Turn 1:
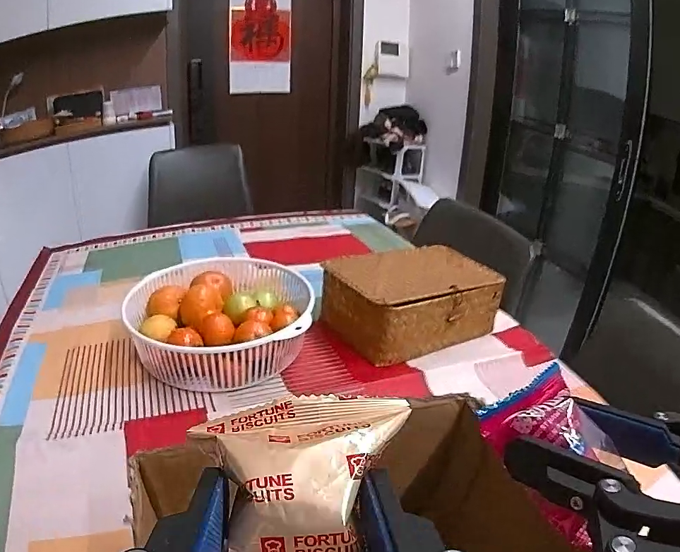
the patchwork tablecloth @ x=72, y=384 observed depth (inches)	18.8
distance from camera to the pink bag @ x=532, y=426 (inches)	5.8
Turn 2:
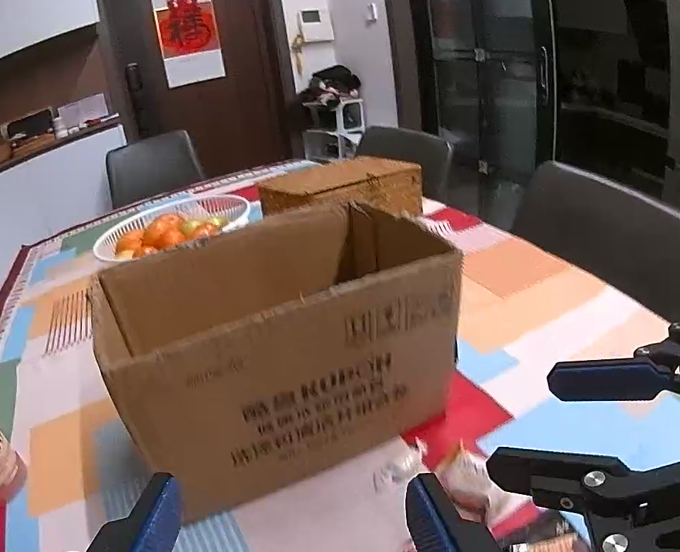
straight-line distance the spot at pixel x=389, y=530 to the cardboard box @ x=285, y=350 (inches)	5.7
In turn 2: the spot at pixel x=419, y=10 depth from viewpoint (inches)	69.7
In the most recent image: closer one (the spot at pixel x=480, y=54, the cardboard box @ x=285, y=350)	cardboard box @ x=285, y=350
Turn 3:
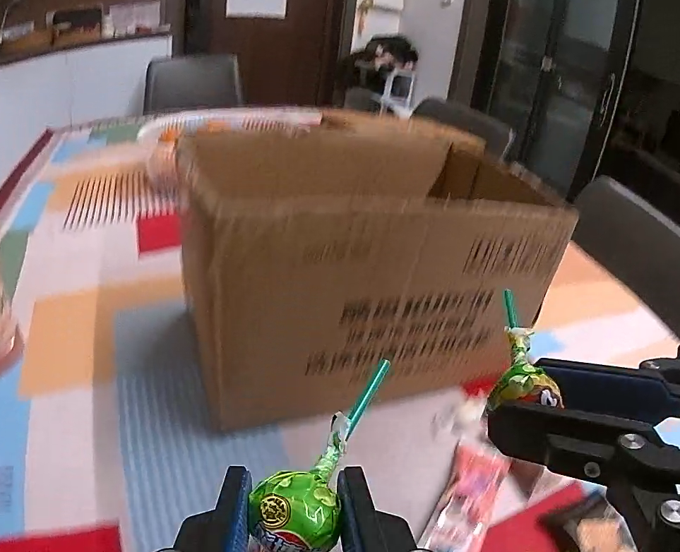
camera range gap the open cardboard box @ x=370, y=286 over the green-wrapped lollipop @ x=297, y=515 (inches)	5.0
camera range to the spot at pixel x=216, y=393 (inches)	8.9
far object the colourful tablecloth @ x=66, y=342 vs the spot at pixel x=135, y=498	colourful tablecloth @ x=66, y=342
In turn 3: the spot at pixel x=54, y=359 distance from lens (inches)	11.0
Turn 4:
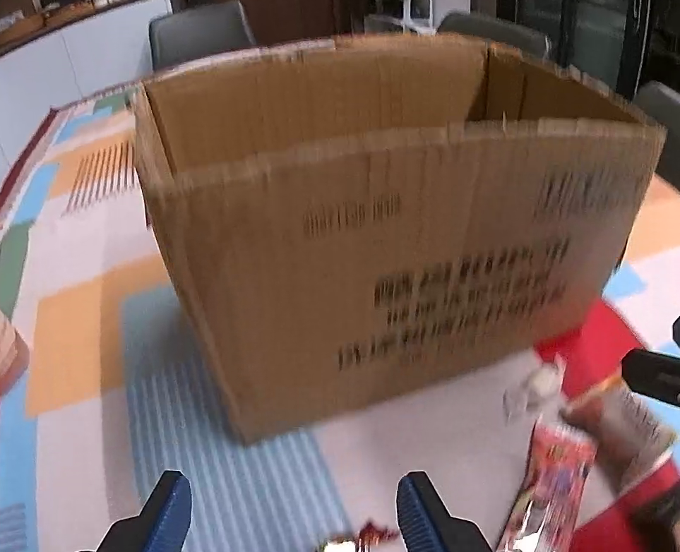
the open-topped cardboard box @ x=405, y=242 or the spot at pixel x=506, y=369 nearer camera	open-topped cardboard box @ x=405, y=242
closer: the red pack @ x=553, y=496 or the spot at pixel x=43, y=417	red pack @ x=553, y=496
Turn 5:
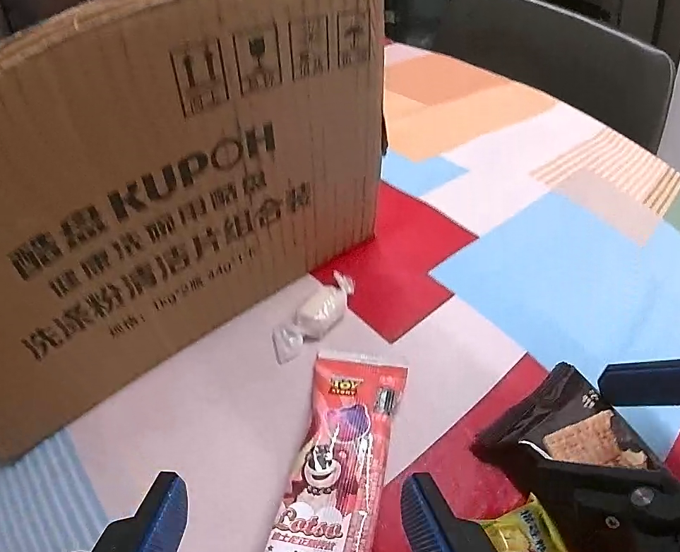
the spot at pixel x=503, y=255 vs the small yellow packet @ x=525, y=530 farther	spot at pixel x=503, y=255
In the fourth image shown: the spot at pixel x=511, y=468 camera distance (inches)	7.7
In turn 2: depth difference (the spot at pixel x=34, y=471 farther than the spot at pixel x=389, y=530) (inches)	2.0
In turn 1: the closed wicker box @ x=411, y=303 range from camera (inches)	21.7
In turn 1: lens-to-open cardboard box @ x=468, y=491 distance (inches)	11.5
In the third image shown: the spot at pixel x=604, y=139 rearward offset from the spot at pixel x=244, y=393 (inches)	44.1
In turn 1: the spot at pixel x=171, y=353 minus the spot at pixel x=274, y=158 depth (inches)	-77.6
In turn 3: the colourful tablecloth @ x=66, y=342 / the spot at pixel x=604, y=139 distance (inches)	67.1
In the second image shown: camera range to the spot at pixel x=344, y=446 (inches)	11.7
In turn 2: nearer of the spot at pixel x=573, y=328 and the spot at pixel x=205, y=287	spot at pixel x=205, y=287
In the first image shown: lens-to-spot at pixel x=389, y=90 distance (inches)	90.7
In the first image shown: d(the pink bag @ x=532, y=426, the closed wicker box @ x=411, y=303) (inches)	15.9
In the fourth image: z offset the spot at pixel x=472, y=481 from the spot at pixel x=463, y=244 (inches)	1.2
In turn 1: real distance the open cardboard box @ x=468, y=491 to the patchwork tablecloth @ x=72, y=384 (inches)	19.2
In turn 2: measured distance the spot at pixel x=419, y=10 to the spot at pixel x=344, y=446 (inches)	81.6
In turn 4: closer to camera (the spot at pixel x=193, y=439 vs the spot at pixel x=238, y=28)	spot at pixel x=193, y=439
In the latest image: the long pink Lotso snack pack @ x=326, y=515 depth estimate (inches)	5.0
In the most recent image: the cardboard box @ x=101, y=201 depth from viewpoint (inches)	4.9
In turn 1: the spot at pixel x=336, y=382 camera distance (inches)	20.9
